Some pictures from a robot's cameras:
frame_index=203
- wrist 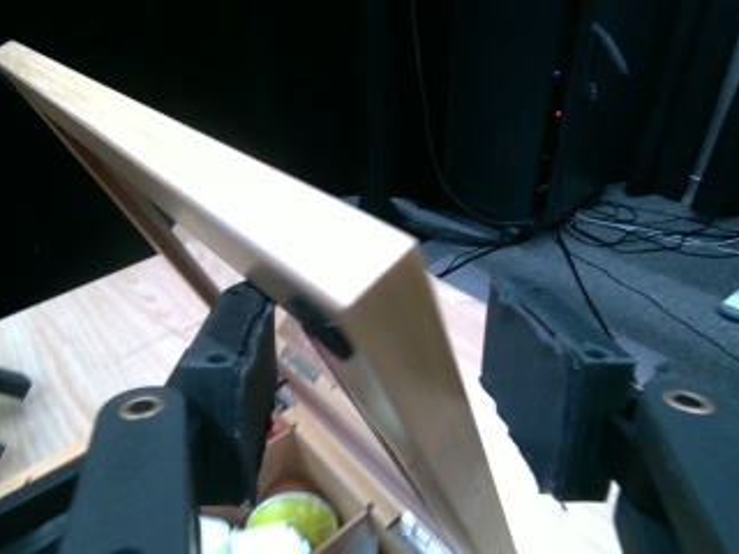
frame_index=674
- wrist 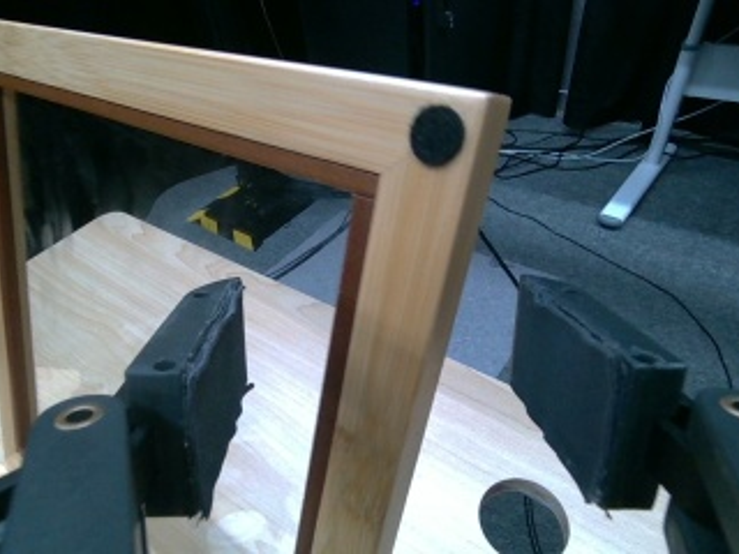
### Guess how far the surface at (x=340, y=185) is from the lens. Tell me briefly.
I'd estimate 0.11 meters.

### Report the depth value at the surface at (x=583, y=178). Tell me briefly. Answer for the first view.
It's roughly 1.80 meters from the lens.

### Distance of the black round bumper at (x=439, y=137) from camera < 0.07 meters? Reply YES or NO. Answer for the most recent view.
NO.

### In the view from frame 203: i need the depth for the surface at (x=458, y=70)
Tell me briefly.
1.45 meters, roughly.

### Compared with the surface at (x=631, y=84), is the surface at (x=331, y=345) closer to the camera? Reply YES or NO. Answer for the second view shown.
YES.

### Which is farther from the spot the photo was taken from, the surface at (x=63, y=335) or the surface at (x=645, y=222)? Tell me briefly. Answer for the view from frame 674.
Farther: the surface at (x=645, y=222)

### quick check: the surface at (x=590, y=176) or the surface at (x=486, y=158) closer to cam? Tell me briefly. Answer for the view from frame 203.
I'd say the surface at (x=486, y=158).

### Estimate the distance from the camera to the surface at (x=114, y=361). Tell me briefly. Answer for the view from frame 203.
Close to 0.45 meters.

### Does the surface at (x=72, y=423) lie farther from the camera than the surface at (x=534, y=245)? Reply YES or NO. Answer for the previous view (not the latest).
NO.

